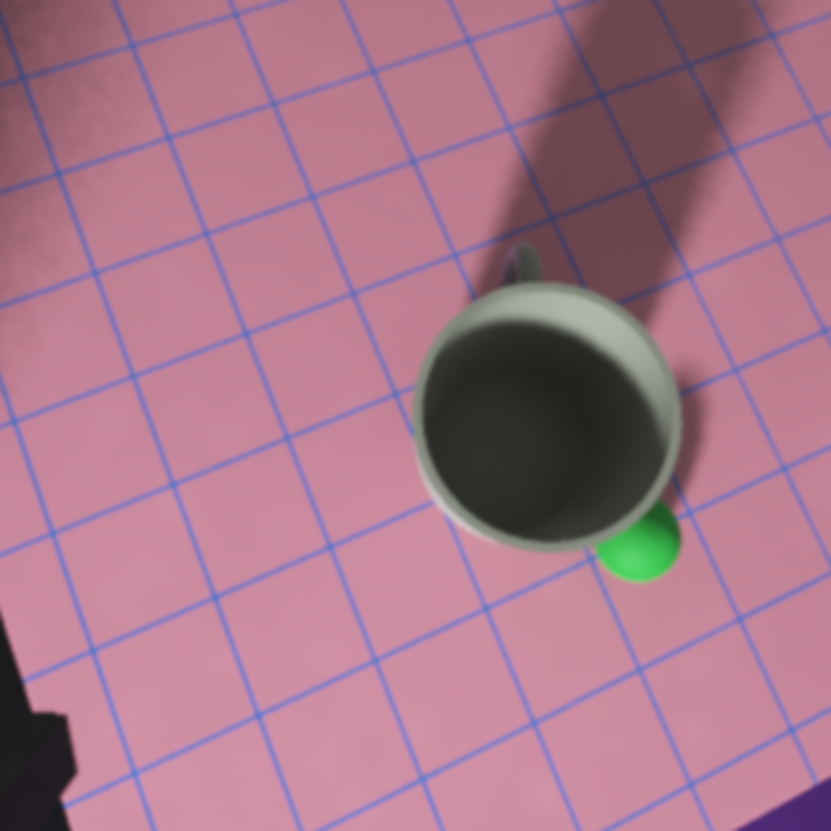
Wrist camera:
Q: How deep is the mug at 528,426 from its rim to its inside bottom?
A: Approximately 12.1cm
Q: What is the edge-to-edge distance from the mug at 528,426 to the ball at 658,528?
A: Approximately 0.9cm
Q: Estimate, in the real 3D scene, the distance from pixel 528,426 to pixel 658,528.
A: Approximately 8.4cm
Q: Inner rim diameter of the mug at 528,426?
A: Approximately 9.0cm
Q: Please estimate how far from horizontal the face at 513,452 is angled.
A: Approximately 0°
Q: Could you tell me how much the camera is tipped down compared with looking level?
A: Approximately 82°
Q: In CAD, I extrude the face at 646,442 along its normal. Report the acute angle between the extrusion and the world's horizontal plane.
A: Approximately 1°
